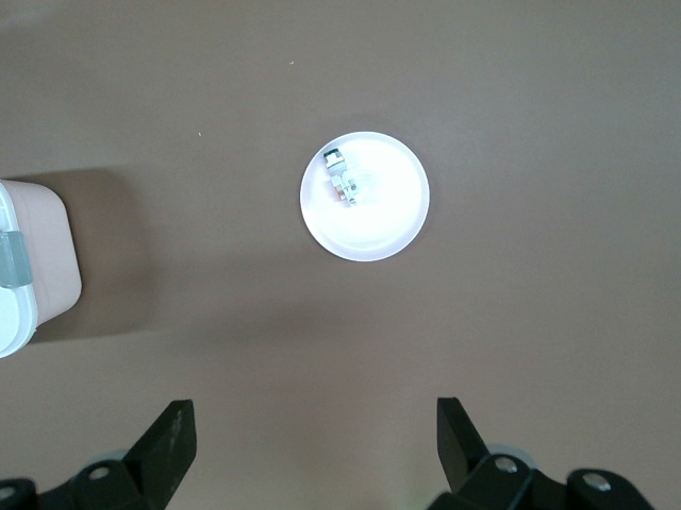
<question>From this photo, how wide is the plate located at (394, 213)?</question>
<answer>7.3 in</answer>
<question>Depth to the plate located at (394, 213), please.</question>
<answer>23.8 in</answer>
